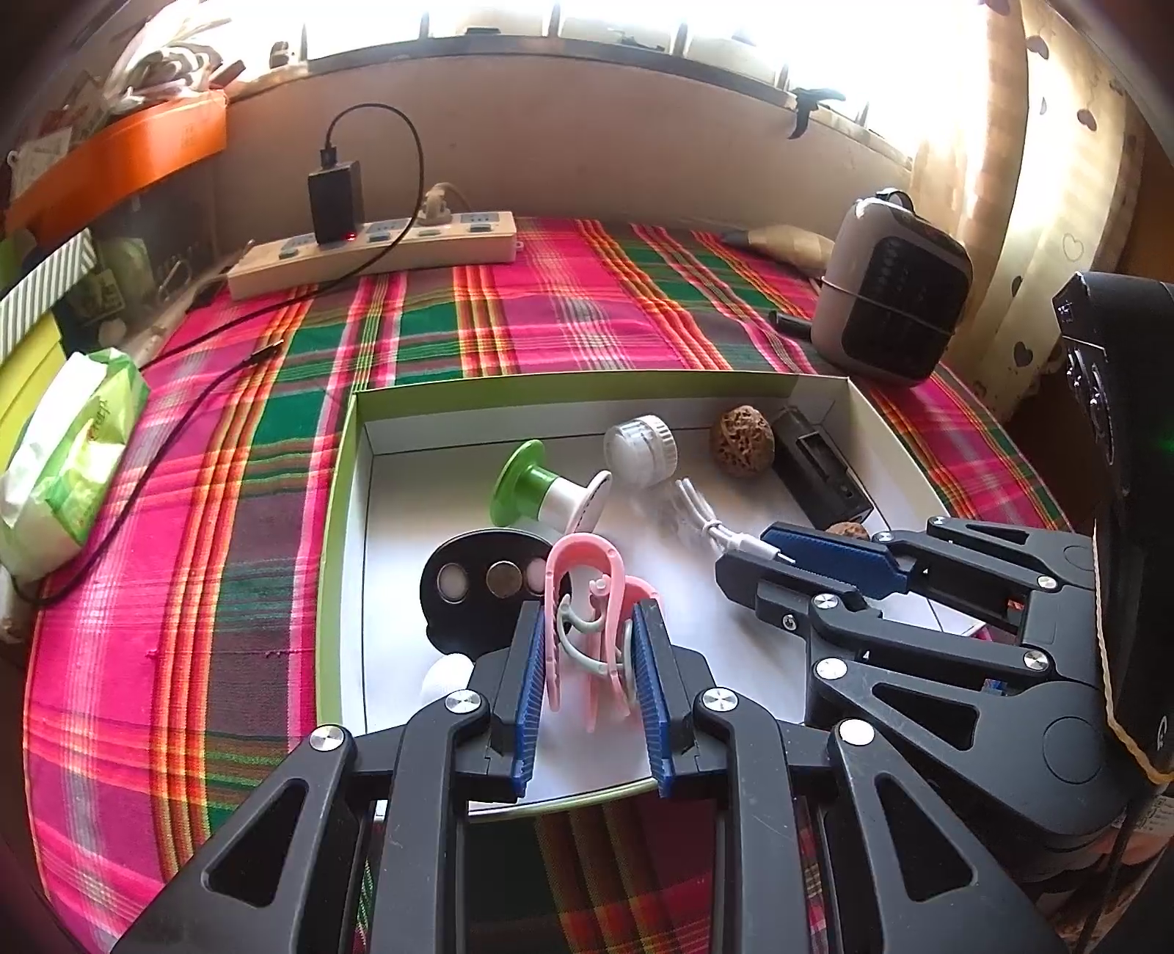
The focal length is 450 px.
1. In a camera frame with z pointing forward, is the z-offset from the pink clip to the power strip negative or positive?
positive
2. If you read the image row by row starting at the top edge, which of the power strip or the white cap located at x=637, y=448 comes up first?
the power strip
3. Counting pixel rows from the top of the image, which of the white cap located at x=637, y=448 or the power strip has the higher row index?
the white cap
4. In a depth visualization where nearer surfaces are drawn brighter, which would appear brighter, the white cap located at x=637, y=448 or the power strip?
the white cap
